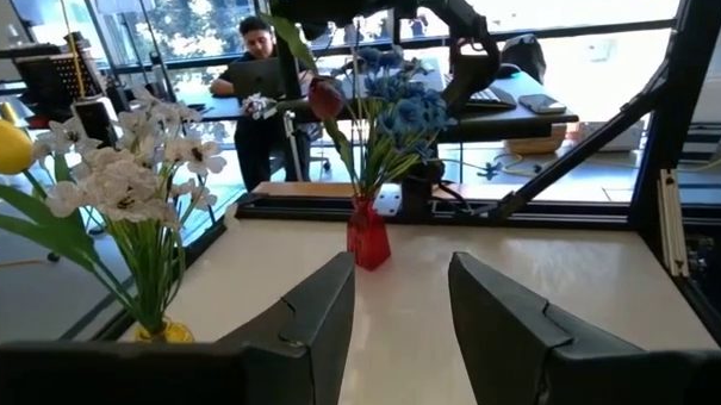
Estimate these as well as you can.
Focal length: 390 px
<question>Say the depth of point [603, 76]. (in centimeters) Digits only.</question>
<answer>292.6</answer>
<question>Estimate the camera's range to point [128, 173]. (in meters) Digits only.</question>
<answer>0.274</answer>
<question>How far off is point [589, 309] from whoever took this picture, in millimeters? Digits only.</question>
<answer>471</answer>
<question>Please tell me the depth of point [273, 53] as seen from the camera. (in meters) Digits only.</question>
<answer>2.571</answer>
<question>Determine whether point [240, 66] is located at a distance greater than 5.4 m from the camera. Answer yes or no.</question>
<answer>no</answer>
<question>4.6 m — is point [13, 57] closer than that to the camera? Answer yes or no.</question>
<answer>yes</answer>
